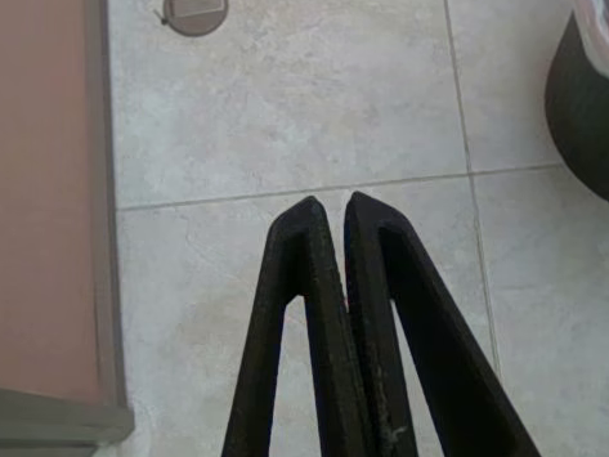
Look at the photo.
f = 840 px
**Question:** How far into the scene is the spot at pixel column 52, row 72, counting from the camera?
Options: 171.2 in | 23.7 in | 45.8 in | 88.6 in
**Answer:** 23.7 in

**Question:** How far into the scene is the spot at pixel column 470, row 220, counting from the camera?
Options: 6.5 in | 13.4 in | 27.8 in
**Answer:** 27.8 in

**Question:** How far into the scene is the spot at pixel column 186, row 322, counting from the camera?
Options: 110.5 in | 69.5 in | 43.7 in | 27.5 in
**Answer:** 27.5 in

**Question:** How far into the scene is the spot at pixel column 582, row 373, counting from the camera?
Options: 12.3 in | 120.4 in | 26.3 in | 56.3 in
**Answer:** 26.3 in

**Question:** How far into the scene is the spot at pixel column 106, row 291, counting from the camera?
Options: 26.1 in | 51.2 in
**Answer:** 26.1 in

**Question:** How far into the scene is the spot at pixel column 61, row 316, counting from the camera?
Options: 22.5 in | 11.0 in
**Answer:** 22.5 in

